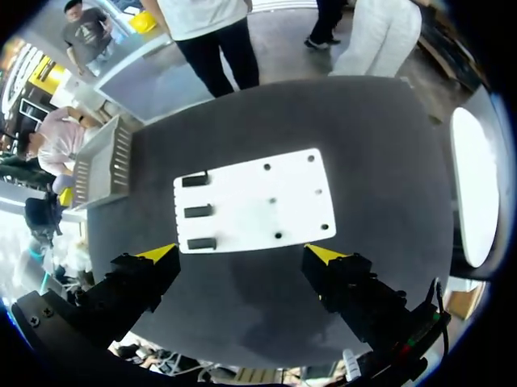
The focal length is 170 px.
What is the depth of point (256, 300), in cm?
27.0
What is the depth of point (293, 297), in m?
0.256
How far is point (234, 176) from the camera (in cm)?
31.3
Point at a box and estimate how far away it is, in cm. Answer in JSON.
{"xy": [104, 165], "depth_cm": 44.1}
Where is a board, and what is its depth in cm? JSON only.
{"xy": [258, 201], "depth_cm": 29.4}
